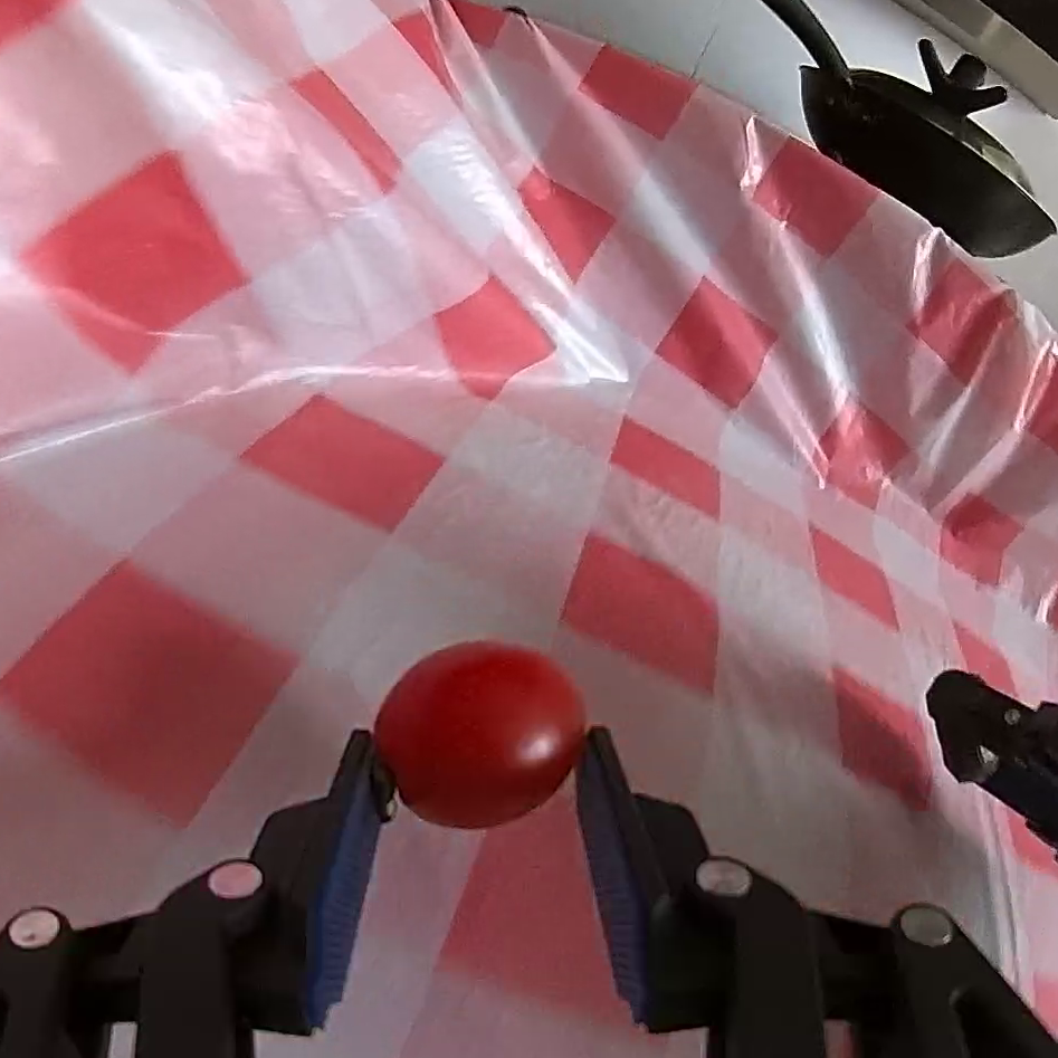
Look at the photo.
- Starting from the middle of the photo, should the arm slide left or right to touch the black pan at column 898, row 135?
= right
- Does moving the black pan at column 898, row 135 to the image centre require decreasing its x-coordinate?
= yes
